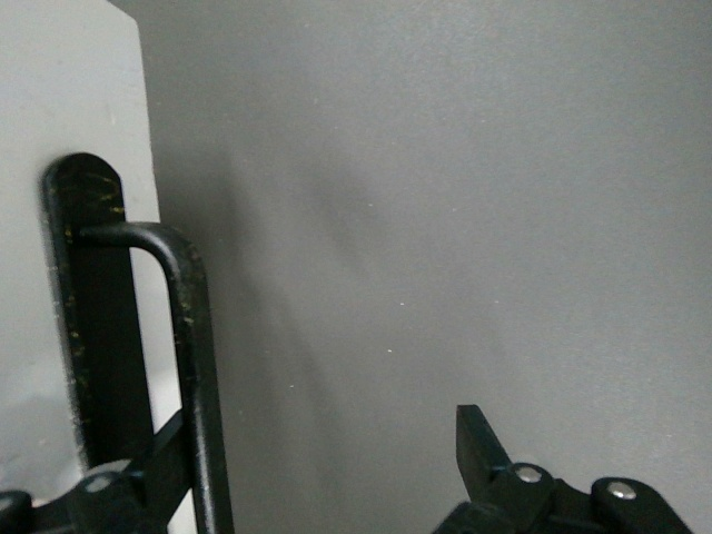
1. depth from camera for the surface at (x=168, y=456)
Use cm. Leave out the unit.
12.4
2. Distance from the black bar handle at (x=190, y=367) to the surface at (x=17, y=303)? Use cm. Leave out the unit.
5.2
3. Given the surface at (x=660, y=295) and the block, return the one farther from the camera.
block not visible
